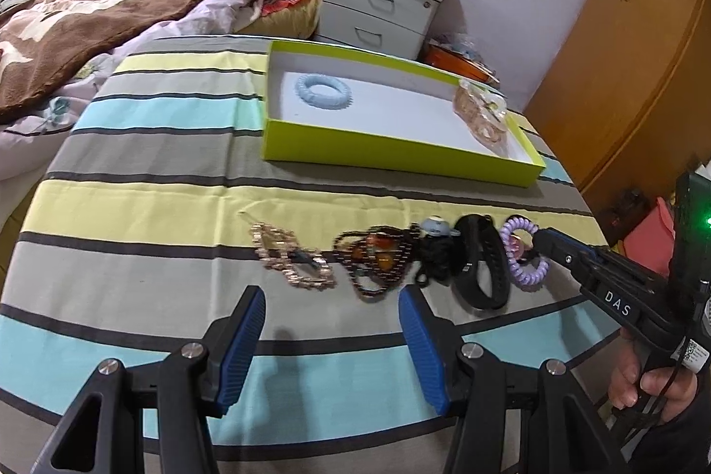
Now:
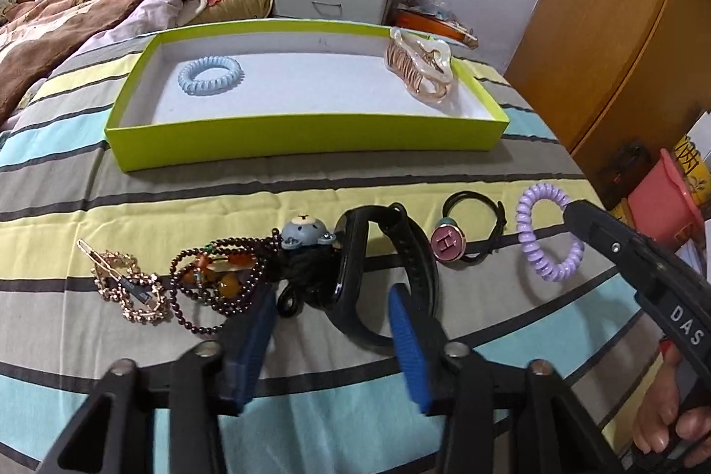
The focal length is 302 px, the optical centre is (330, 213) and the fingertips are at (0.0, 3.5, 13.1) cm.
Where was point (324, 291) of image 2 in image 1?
[450, 269]
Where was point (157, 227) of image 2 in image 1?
[311, 211]
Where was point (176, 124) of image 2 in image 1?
[321, 128]
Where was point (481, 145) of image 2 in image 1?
[522, 182]
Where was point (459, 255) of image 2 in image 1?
[518, 258]
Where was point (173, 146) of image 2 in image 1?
[313, 146]
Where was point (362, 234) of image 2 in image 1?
[477, 232]
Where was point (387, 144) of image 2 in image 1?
[467, 173]
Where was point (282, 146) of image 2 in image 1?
[396, 164]
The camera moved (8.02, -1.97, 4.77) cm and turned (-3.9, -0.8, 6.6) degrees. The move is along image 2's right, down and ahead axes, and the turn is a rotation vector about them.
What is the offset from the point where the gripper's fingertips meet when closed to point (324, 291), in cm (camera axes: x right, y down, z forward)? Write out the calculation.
In image 1: (450, 269)
Lens distortion: too large to triangulate
Depth by eye ≈ 12.3 cm
Right of the camera = (x - centre x) · depth / focal length = (324 - 330) · 12.3 / 302 = -0.2 cm
Down from the camera = (y - centre y) · depth / focal length = (291 - 213) · 12.3 / 302 = 3.2 cm
Offset = (right, down, depth) - fingertips = (-0.2, 3.2, 12.3) - (0.0, 3.5, 13.1) = (-0.2, -0.3, -0.8) cm
Between the fingers? yes
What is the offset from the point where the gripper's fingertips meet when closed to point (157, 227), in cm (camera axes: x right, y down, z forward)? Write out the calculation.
In image 1: (311, 211)
Lens distortion: too large to triangulate
Depth by eye ≈ 13.9 cm
Right of the camera ≈ -9.0 cm
Down from the camera ≈ 0.7 cm
Offset = (right, down, depth) - fingertips = (-9.0, 0.7, 13.9) - (0.0, 3.5, 13.1) = (-9.0, -2.8, 0.8) cm
Between the fingers? no
